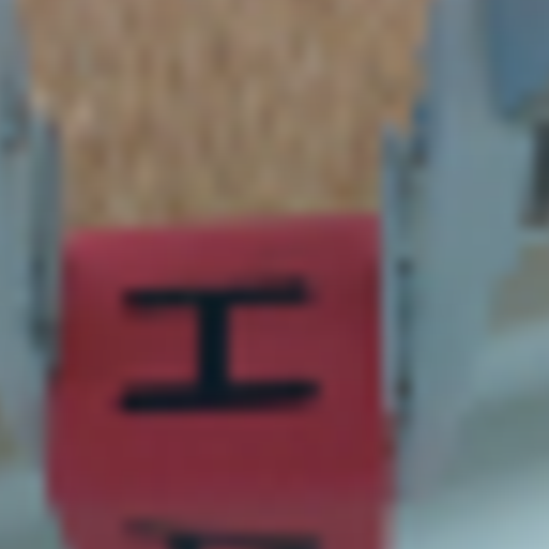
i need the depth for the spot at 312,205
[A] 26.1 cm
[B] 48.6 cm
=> A
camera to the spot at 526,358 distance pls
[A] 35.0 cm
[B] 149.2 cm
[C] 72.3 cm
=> A
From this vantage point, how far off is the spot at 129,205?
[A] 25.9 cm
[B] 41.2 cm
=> A
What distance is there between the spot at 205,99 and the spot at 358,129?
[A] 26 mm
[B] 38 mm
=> A
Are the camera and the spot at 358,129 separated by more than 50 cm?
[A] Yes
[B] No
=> B
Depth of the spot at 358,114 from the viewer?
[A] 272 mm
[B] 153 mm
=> A
